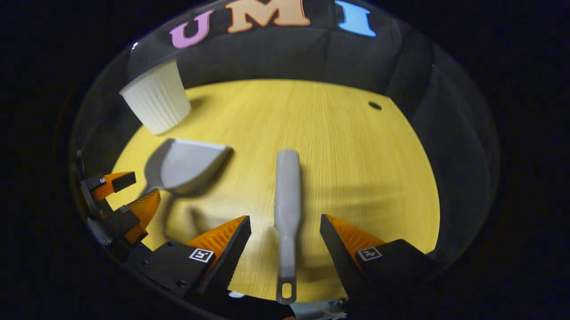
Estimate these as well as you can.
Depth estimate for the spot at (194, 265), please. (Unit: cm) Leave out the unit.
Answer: 5.4
